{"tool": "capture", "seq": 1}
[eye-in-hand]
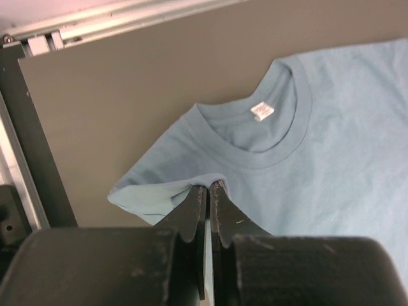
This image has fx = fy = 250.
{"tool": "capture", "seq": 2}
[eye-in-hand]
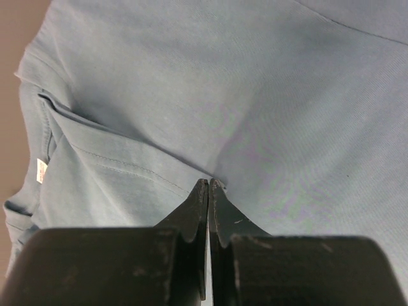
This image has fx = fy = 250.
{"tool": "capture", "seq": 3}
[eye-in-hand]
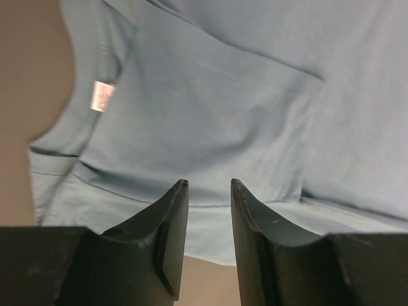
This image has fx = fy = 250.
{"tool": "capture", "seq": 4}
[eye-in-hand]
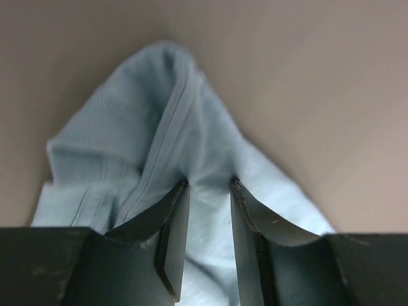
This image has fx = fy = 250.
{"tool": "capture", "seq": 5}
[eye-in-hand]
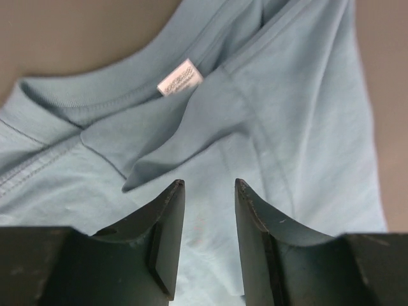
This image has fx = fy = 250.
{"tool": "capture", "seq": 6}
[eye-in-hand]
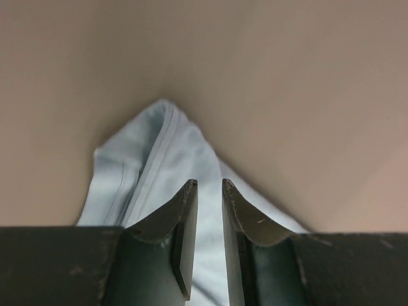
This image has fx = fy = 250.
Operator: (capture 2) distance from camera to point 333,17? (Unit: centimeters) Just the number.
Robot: 12
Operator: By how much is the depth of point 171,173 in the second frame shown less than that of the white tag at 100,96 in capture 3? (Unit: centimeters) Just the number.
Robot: 3
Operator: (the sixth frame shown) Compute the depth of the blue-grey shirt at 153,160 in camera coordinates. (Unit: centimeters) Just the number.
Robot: 17
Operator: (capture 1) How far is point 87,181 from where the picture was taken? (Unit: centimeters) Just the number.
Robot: 31
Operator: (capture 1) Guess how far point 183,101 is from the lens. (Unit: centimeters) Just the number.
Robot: 33
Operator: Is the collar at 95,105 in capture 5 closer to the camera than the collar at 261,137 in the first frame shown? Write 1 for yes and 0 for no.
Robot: 1
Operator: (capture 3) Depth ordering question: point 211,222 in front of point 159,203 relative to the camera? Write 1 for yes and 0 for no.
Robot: 0
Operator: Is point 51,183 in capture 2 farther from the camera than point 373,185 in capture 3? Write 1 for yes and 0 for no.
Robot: 0
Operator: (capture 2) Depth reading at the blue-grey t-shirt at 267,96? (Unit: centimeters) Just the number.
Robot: 14
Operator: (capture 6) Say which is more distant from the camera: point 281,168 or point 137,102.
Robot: point 281,168
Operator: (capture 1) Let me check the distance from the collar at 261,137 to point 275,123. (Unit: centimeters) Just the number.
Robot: 3
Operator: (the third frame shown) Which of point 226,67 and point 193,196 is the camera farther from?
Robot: point 193,196
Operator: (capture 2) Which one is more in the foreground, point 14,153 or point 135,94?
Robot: point 135,94
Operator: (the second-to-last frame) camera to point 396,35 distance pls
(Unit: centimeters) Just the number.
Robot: 19
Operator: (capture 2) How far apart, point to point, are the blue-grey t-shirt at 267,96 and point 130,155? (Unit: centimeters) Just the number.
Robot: 11
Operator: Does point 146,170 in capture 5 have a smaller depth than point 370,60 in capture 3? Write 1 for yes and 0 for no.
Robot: 1
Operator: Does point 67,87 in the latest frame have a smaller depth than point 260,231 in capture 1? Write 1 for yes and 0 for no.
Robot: 0
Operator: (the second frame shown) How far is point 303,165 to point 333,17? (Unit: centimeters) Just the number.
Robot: 8
